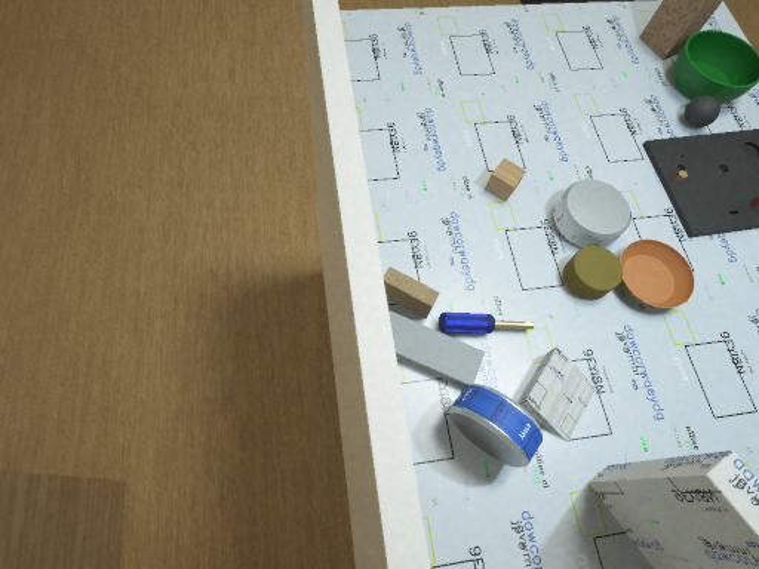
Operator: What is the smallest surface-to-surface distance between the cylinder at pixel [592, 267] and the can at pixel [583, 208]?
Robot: 1.0 cm
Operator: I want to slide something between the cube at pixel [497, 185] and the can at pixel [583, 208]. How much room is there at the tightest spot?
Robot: 5.3 cm
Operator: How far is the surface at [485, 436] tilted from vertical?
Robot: 1°
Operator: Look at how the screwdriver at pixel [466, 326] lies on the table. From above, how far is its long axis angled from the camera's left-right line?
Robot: 1°
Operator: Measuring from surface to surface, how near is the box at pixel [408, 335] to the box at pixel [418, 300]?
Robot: 1.4 cm
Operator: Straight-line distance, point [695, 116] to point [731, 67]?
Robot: 14.7 cm
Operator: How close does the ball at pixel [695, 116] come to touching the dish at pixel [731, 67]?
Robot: 0.9 cm
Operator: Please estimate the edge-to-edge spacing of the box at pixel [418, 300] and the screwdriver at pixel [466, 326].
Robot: 1.1 cm
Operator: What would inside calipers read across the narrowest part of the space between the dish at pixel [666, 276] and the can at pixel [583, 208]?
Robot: 1.4 cm
